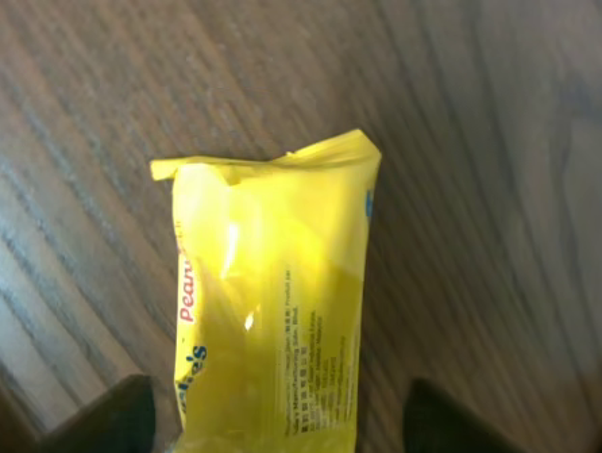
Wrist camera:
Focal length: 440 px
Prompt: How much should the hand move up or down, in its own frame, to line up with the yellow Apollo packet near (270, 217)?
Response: Move the gripper 0.031m up.

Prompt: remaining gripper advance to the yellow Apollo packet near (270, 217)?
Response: 0.028m from the fingertips.

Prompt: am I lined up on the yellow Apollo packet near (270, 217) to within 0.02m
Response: Nope.

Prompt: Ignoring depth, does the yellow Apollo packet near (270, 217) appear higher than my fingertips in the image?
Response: Yep.

